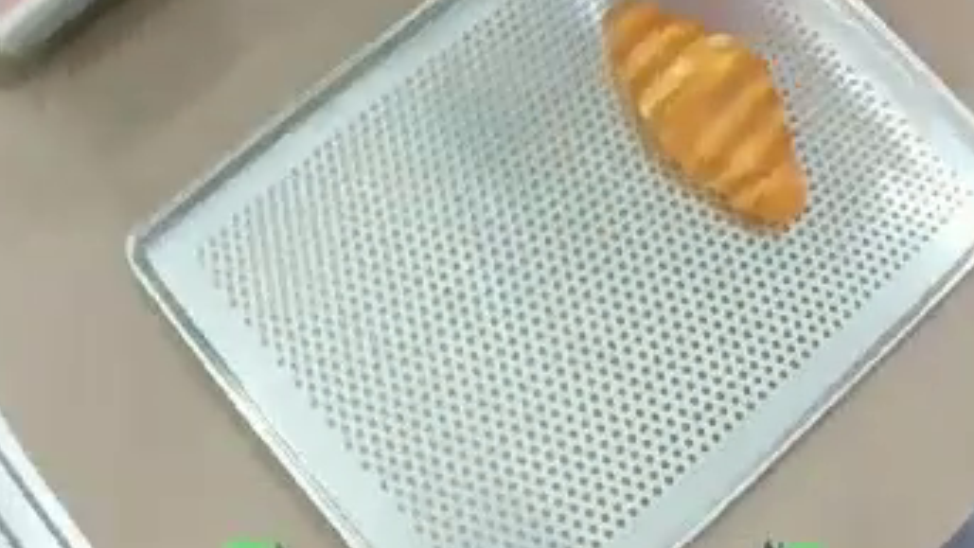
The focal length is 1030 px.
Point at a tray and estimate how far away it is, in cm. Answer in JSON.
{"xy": [467, 327], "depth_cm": 52.5}
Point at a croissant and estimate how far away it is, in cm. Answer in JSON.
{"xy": [702, 112], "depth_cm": 50.7}
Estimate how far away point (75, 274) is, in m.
0.53
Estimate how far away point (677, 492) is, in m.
0.51
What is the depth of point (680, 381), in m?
0.52
